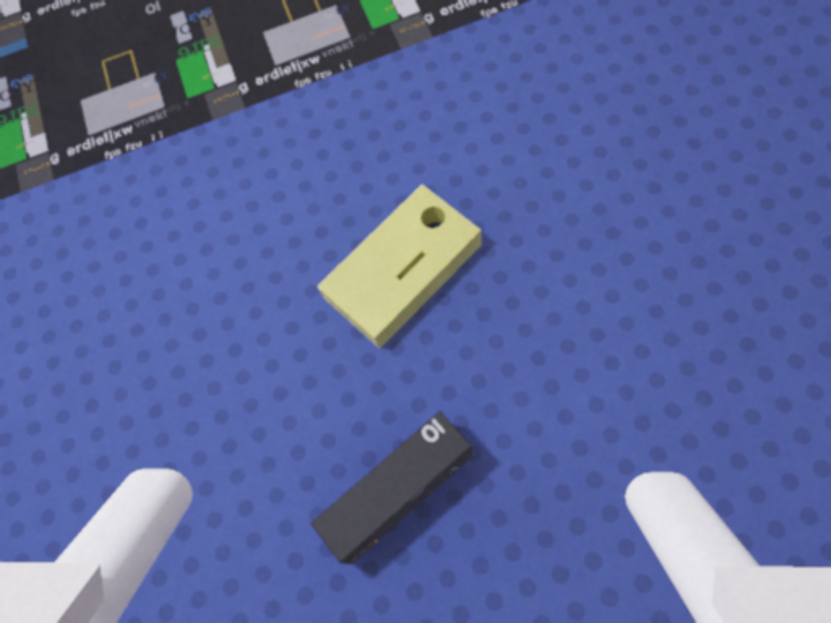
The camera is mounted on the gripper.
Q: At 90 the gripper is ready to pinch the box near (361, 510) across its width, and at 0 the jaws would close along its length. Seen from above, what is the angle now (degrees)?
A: 41
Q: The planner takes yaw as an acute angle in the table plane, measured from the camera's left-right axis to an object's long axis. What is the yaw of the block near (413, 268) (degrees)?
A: 46
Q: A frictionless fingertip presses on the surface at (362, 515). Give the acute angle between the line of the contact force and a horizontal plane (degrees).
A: 90
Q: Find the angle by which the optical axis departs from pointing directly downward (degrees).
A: 22
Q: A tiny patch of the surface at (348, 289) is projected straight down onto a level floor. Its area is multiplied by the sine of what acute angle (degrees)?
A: 90
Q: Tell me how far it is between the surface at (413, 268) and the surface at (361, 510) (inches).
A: 6
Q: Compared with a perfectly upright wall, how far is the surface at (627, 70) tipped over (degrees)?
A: 90
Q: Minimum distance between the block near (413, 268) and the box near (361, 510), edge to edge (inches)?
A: 3
